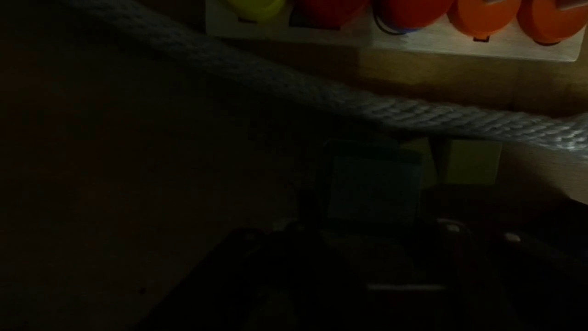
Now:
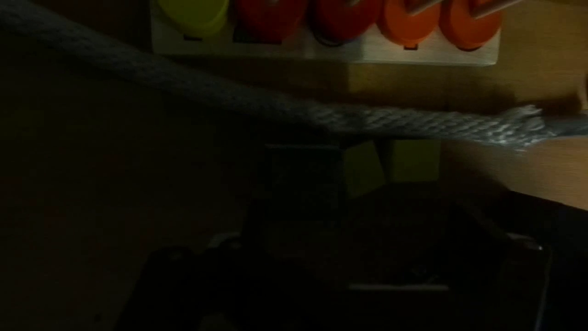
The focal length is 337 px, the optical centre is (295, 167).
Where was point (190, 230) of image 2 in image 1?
[232, 216]
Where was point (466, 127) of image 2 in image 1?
[532, 130]
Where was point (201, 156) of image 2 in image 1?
[247, 143]
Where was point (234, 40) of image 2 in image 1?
[290, 24]
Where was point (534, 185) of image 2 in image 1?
out of view
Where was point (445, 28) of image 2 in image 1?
[524, 20]
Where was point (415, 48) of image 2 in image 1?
[486, 39]
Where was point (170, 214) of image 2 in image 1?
[214, 199]
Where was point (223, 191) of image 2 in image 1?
[266, 180]
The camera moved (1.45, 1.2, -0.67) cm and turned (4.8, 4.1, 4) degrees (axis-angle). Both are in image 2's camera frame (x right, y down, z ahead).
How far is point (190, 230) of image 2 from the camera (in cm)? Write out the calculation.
Same point in image 1: (232, 216)
Lens distortion: small
Without the rotation = (232, 216) rotated by (-4.8, -4.1, -4) degrees = (210, 252)
Shift in y = 252 - 230 = 22 px
Pixels from centre = 252 - 167 = 85 px
Depth = (focal length * move down - pixels from centre * move ahead) / shift = (337 * 1.2 - 85 * (-0.67)) / 22 = (404.4 - (-56.95)) / 22 = 461.35 / 22 = 21.0 cm
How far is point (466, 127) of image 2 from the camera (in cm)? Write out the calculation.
Same point in image 1: (532, 130)
Lens distortion: small
Without the rotation = (532, 130) rotated by (-4.8, -4.1, -4) degrees = (494, 145)
Shift in x = 494 - 466 = 28 px
Pixels from centre = 494 - 295 = 199 px
Depth = (focal length * move right - pixels from centre * move ahead) / shift = (337 * 1.45 - 199 * (-0.67)) / 28 = (488.65 - (-133.33)) / 28 = 621.98 / 28 = 22.2 cm
